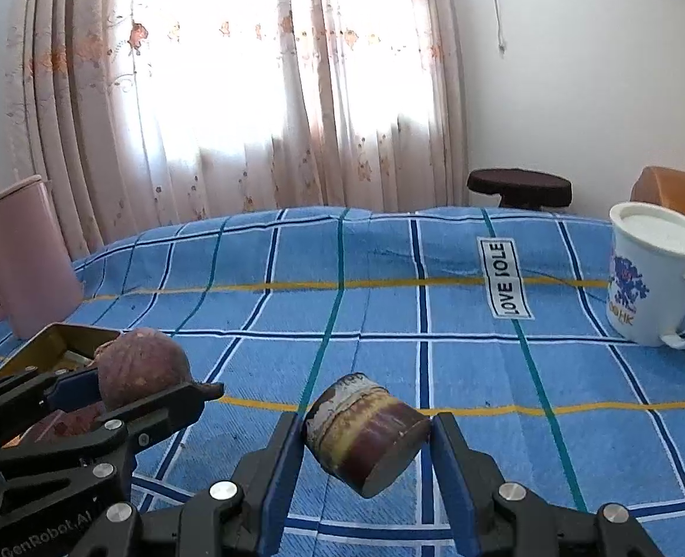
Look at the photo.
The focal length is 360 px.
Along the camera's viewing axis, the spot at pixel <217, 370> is 257 millimetres out.
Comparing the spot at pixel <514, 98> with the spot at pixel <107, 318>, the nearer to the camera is the spot at pixel <107, 318>.
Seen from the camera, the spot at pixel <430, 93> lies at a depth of 1895 millimetres.
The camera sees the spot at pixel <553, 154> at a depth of 1929 millimetres.
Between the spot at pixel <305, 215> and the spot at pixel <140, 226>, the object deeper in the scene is the spot at pixel <140, 226>.
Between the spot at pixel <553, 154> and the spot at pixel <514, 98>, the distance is 443 millimetres.
